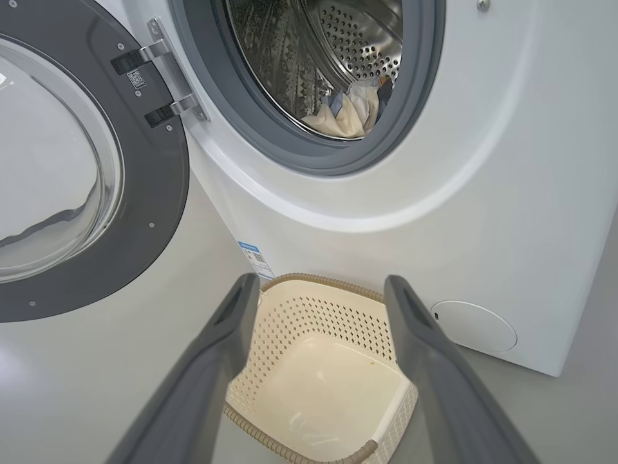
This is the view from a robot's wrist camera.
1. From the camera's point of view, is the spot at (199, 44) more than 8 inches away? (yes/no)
yes
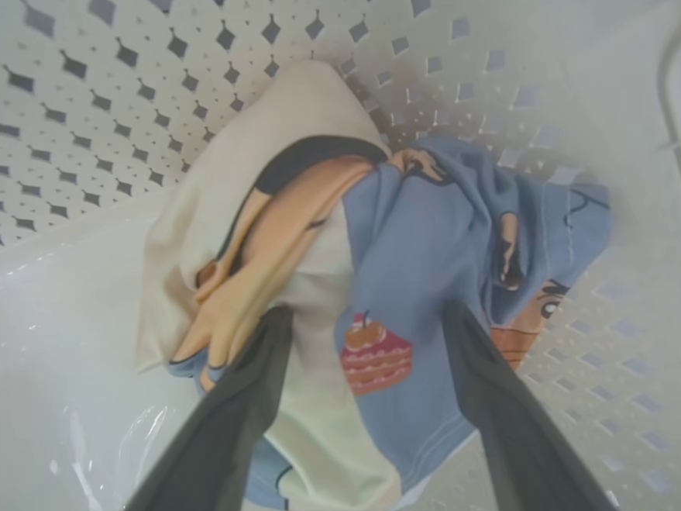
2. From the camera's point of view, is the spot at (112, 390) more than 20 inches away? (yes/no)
no
